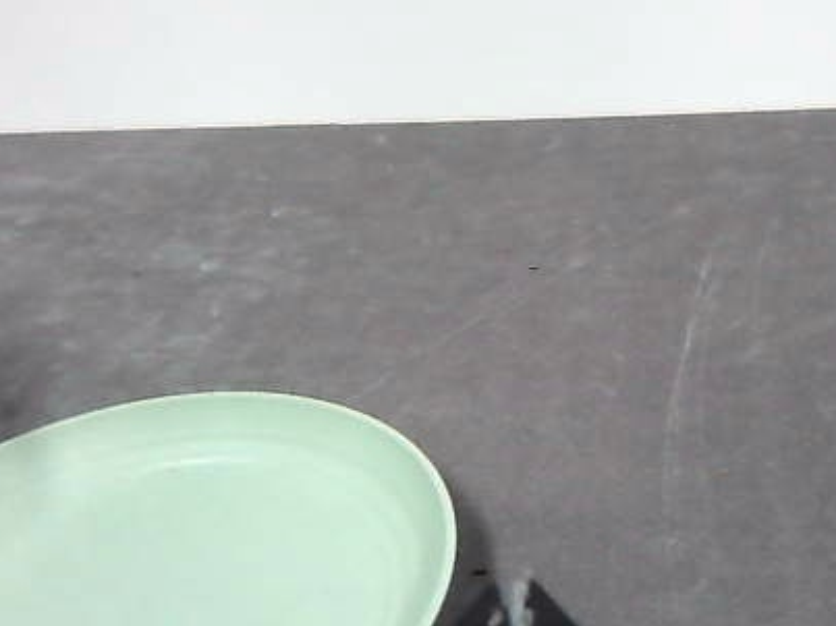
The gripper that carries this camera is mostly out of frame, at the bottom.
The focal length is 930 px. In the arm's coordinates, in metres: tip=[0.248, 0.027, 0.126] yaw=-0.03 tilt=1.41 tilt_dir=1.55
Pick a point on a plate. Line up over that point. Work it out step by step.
Plate: at (160, 589)
Going straight down, the gripper lands: below the picture
Offset right in the picture: about -0.116 m
Offset up in the picture: about 0.135 m
Picture right, in the arm's axes = (cos(yaw), sin(yaw)) = (cos(-0.03), sin(-0.03)) = (1.000, -0.030)
Picture up, in the arm's axes = (-sin(yaw), cos(yaw)) = (0.030, 1.000)
Move = offset right * picture right + offset up * picture up = -0.116 * (1.000, -0.030) + 0.135 * (0.030, 1.000) = (-0.112, 0.138) m
New position = tip + move = (0.248, 0.027) + (-0.112, 0.138) = (0.136, 0.165) m
Distance to move = sqrt((-0.112)^2 + 0.138^2) = 0.178 m
Lined up before the move (within 0.02 m)? 0.178 >= 0.02, so no
